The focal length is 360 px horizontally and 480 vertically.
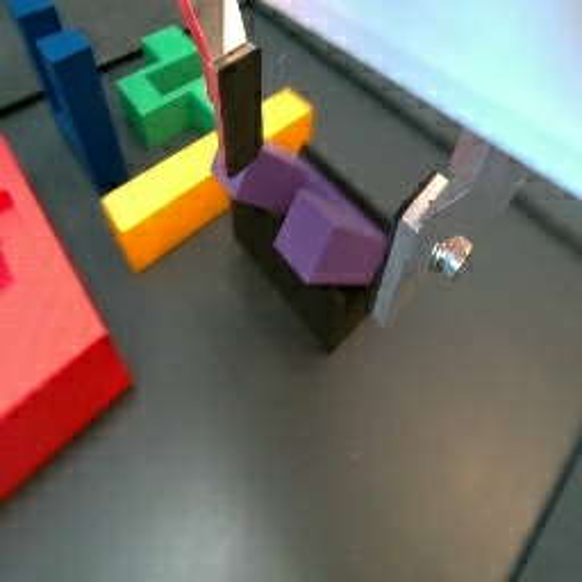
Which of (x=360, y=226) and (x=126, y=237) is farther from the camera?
(x=126, y=237)

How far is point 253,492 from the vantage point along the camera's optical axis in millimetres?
220

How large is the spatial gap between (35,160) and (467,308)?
42.3 cm

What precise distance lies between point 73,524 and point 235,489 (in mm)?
96

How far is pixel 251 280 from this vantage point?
0.296m

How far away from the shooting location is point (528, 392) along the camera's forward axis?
0.840ft

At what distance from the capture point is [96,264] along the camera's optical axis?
29.9 centimetres

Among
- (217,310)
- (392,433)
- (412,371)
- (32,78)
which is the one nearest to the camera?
(392,433)

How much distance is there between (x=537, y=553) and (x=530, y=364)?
0.346 ft

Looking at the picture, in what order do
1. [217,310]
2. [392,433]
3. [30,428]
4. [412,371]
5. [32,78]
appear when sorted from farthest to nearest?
[32,78] → [217,310] → [412,371] → [392,433] → [30,428]

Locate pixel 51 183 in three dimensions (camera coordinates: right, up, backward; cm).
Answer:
(-22.7, 8.1, -34.4)

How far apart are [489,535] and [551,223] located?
0.237 meters

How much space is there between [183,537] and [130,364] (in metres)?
0.100

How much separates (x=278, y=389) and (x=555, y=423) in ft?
0.636

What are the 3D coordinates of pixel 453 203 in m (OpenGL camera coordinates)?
(0.044, 0.018, -0.093)

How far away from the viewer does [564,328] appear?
28.3 centimetres

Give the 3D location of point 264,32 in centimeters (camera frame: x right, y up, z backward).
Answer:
(-2.7, 27.3, -49.4)

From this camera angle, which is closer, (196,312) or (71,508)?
(71,508)

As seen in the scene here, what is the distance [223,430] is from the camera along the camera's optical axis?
237mm

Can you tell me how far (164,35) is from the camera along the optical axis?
0.424m

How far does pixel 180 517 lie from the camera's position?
0.212 m

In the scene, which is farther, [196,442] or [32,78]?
[32,78]

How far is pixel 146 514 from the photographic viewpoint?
0.212m
